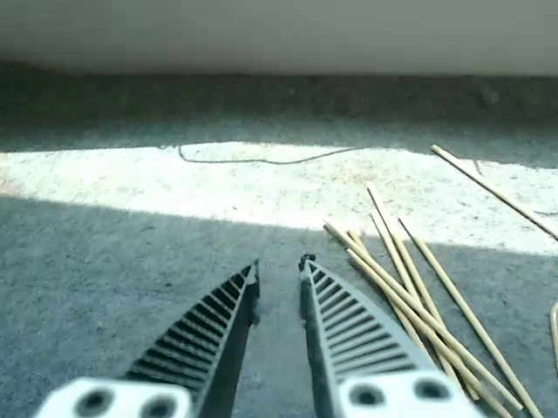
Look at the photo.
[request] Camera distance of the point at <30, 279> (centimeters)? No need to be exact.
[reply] 33 cm
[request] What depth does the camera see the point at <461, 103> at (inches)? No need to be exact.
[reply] 18 in
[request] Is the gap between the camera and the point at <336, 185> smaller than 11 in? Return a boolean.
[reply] false
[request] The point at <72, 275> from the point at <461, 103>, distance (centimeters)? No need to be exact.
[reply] 43 cm
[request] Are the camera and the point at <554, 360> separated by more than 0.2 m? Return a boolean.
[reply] true
